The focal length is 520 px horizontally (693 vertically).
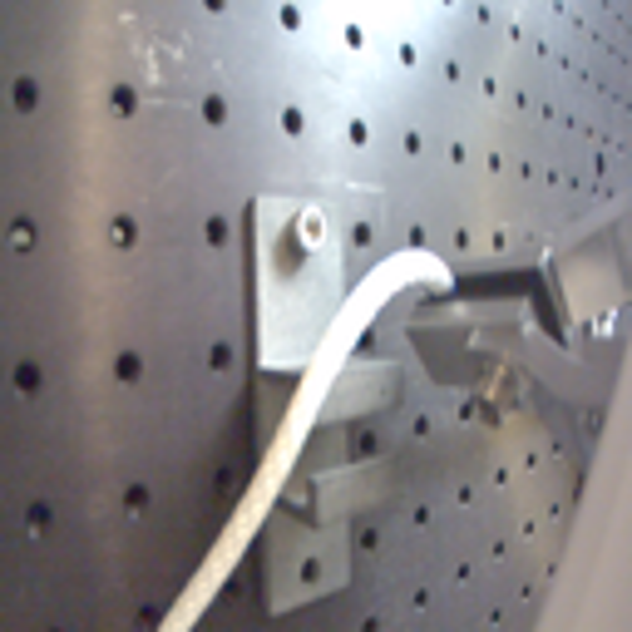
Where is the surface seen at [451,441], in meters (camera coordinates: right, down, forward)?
(0.048, 0.033, 0.183)

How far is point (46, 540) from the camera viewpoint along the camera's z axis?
0.104 meters

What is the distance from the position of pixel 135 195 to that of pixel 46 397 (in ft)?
0.135

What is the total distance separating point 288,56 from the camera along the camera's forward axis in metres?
0.141

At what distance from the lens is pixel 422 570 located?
17.5 centimetres

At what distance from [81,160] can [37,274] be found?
0.072 feet

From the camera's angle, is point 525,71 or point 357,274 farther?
point 525,71

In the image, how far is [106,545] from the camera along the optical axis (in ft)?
0.368

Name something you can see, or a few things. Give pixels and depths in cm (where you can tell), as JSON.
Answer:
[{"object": "cable", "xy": [313, 412]}, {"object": "metal clip", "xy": [303, 303], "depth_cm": 14.1}]

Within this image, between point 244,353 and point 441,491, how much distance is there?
0.088 m

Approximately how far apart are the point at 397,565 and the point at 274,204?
9.9 centimetres

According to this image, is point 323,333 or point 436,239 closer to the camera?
point 323,333

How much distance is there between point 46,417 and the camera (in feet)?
0.343

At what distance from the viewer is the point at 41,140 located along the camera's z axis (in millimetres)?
103

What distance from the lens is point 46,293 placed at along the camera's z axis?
104mm

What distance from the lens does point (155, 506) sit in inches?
4.71

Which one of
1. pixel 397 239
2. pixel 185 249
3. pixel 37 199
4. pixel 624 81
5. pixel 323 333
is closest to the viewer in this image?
pixel 37 199

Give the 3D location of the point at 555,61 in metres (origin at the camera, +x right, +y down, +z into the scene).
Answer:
(0.119, -0.099, 0.234)
